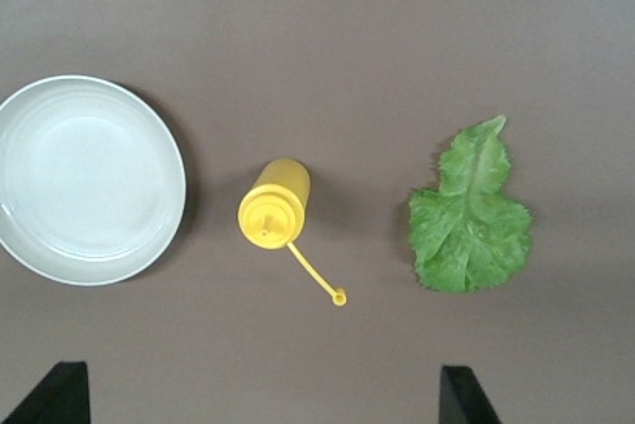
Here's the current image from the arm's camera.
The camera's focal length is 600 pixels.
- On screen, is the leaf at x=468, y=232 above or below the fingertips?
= Above.
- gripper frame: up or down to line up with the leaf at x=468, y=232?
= down
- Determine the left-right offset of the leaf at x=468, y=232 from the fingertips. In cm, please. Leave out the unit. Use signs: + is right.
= +16.0
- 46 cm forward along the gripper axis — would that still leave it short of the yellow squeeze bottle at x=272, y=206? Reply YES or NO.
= NO.
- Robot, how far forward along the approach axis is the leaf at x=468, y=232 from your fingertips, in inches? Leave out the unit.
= 15.0
